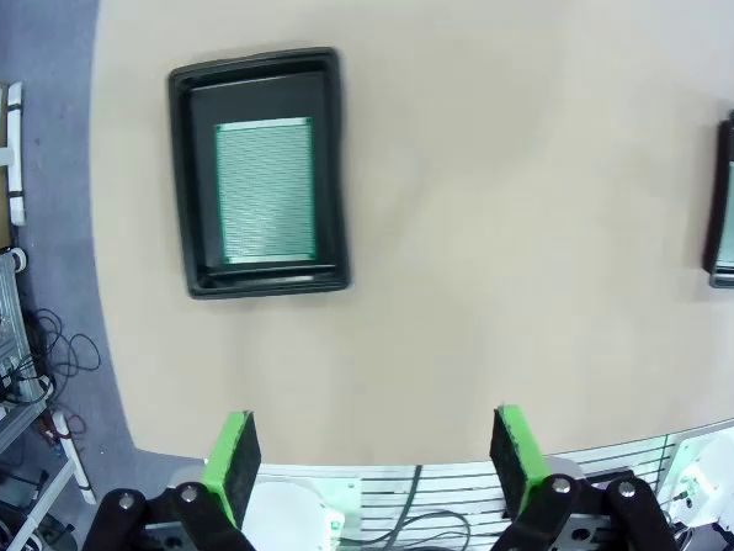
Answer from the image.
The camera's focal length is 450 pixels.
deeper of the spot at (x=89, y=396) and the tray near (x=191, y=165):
the spot at (x=89, y=396)
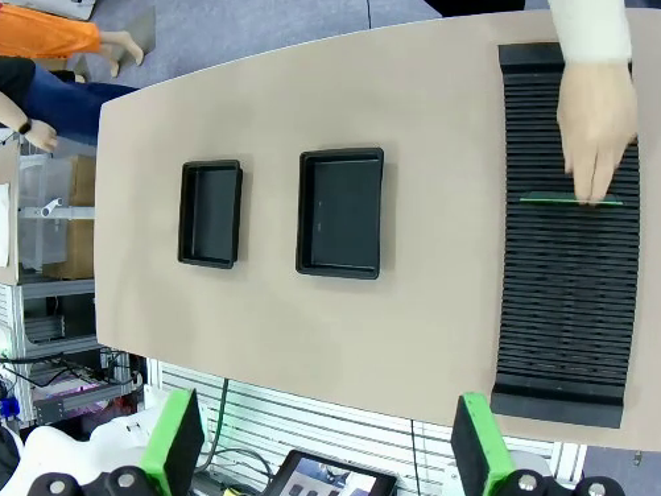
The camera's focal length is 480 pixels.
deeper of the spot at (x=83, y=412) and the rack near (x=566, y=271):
the spot at (x=83, y=412)
